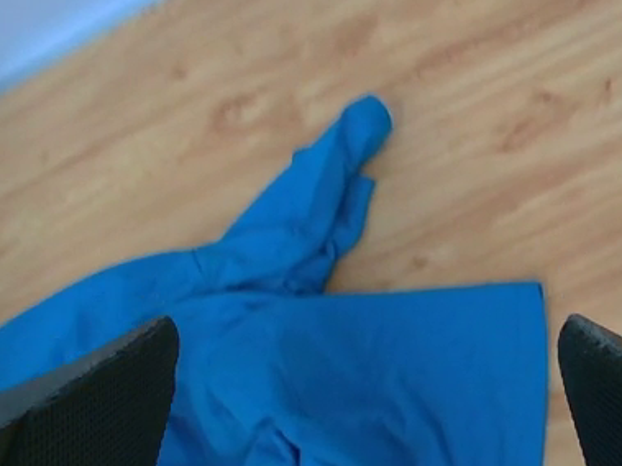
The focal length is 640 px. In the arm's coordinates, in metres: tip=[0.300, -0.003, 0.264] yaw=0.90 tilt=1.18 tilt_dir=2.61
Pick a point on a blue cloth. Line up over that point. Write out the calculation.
Blue cloth: pixel (350, 460)
Where the gripper would land: (512, 393)
Error right in the picture ≈ -0.083 m
Error up in the picture ≈ -0.037 m
Picture right, in the arm's axes = (cos(yaw), sin(yaw)) = (cos(0.90), sin(0.90)) = (0.622, 0.783)
Picture up, in the arm's axes = (-sin(yaw), cos(yaw)) = (-0.783, 0.622)
Move = error right · picture right + error up · picture up = -0.083 · (0.622, 0.783) + (-0.037) · (-0.783, 0.622) = (-0.023, -0.088) m
Target = tip + move = (0.300, -0.003) + (-0.023, -0.088) = (0.277, -0.091) m
Distance to move = √((-0.023)² + (-0.088)²) = 0.091 m
Lined up to begin with (within 0.02 m)? 0.091 ≥ 0.02, so no
